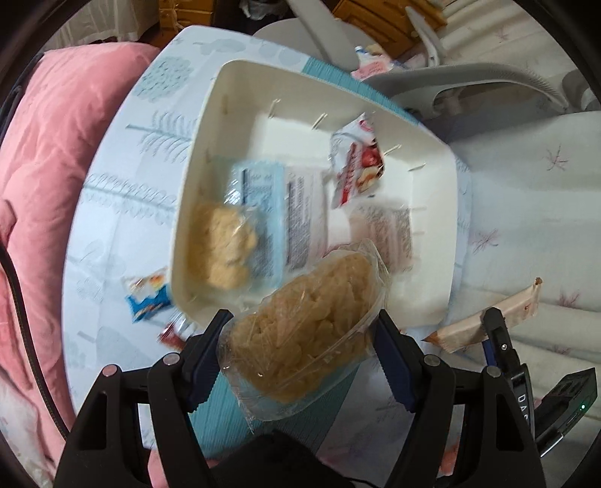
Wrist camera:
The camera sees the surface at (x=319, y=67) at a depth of twenty-seven centimetres.
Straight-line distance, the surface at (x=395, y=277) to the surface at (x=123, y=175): thirty-nine centimetres.
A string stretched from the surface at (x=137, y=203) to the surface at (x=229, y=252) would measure thirteen centimetres.
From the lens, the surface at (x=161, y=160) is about twenty-one centimetres away.
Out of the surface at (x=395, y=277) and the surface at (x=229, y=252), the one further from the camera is the surface at (x=395, y=277).
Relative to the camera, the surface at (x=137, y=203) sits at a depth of twenty-one centimetres.
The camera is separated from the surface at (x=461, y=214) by thirty-nine centimetres.
